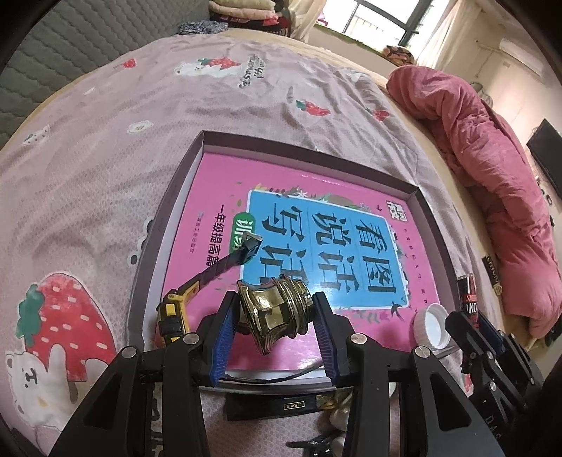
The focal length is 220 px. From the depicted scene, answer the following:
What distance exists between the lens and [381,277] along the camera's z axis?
19.7 cm

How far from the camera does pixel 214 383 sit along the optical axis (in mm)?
64

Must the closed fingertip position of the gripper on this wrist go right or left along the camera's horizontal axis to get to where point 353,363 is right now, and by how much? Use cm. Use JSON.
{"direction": "right", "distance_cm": 2.8}

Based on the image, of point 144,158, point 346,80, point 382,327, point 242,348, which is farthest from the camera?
point 346,80

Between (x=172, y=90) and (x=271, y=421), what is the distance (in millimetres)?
460

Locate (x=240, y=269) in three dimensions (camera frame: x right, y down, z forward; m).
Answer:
(-0.029, 0.022, 0.165)

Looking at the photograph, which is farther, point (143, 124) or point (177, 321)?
point (143, 124)

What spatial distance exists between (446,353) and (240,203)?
0.809 ft

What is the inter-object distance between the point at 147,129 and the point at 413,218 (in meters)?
0.383

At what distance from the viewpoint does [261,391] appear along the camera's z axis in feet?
0.319

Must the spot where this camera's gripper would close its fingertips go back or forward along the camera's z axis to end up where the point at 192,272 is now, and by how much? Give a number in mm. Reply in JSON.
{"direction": "forward", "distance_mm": 21}

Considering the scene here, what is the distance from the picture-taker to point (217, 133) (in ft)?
0.678

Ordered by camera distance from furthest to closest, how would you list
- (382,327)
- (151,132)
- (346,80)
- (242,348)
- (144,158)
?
(346,80) → (151,132) → (144,158) → (382,327) → (242,348)

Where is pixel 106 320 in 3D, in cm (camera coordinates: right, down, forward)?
(-12.5, 5.7, 11.4)

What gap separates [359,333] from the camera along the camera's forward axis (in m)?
0.079

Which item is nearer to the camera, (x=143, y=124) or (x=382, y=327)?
(x=382, y=327)

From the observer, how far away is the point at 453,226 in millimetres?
300

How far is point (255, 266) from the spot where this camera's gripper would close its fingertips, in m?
0.045

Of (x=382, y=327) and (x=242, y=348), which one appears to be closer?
(x=242, y=348)

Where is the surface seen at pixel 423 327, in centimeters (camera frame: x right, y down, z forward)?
(13.7, 8.1, 16.0)

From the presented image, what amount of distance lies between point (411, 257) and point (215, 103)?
357mm

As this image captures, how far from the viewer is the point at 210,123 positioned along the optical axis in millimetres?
257

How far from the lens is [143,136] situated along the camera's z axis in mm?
208

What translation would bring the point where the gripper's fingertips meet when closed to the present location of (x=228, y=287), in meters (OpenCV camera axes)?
(-0.036, -0.001, 0.024)

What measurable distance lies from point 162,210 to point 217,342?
112 millimetres

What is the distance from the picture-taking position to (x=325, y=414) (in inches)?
5.10

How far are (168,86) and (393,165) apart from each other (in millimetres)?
430
